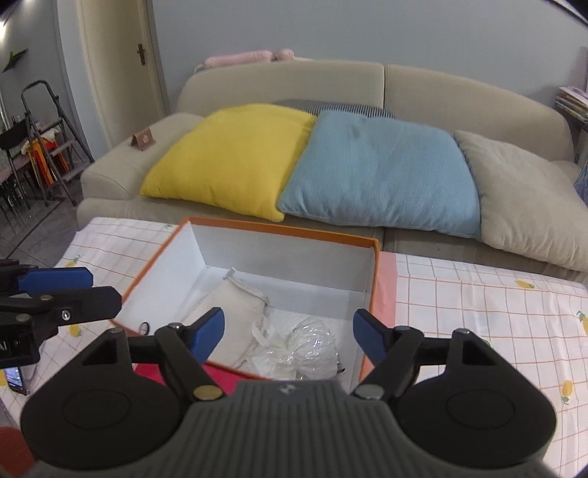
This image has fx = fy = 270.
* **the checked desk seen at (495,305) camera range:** 36 centimeters.
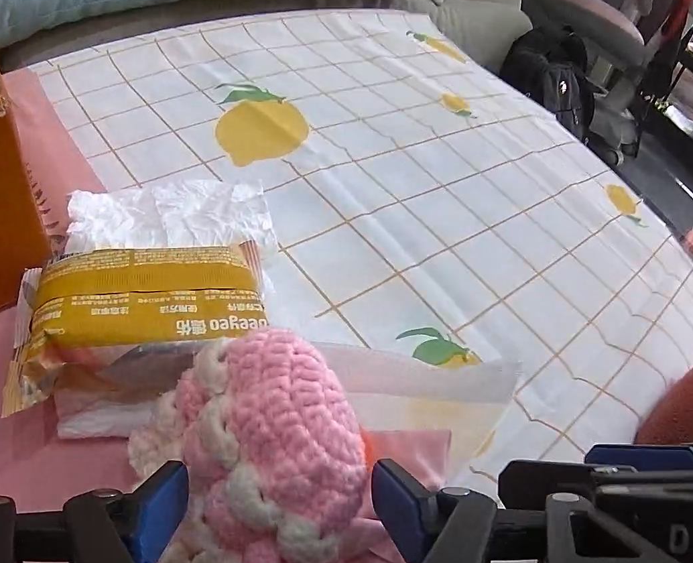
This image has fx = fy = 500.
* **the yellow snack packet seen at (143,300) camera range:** 18 centimeters.
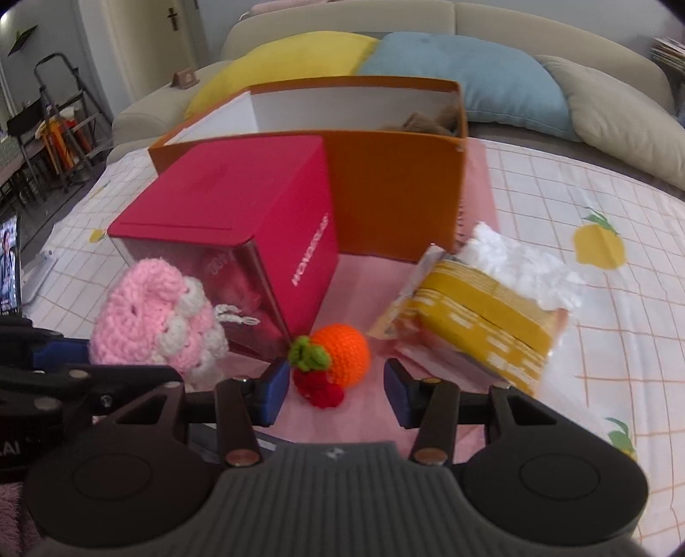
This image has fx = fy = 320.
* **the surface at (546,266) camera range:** 23 centimeters.
